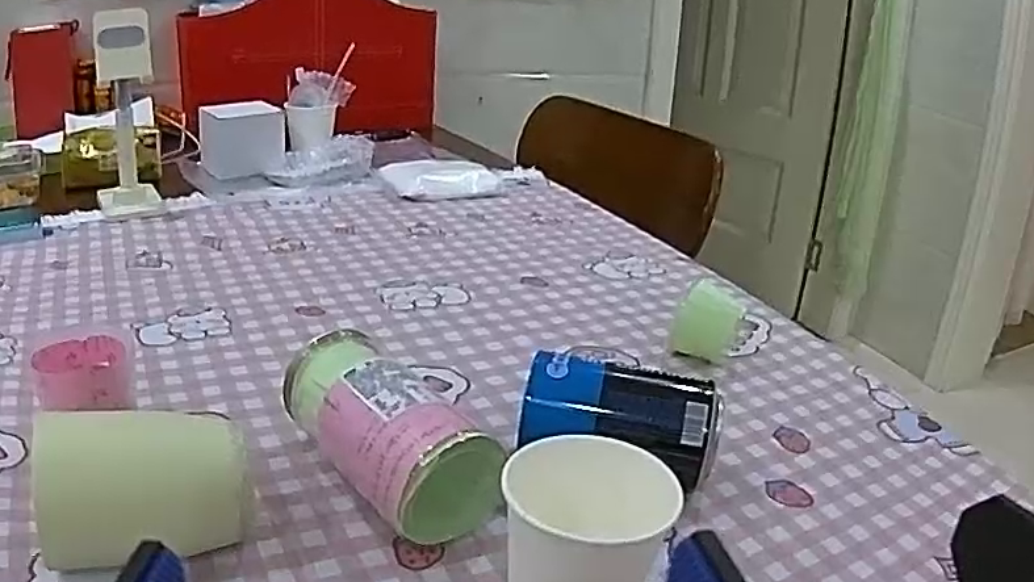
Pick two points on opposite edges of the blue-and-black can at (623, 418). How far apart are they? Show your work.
Physical size ≈ 11.1 cm
Edges: (525, 396), (718, 440)
Size in the image = √((718 - 525)² + (440 - 396)²) = 198 px
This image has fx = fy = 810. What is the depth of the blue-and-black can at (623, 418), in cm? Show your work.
Depth = focal length · physical size / size in the image = 810 · 11.1 / 198 = 45.4 cm
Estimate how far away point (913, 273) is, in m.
2.147
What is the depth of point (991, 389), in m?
2.138
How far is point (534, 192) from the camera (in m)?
1.016
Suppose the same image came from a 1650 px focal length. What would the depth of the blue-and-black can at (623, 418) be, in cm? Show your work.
Depth = focal length · physical size / size in the image = 1650 · 11.1 / 198 = 92.5 cm
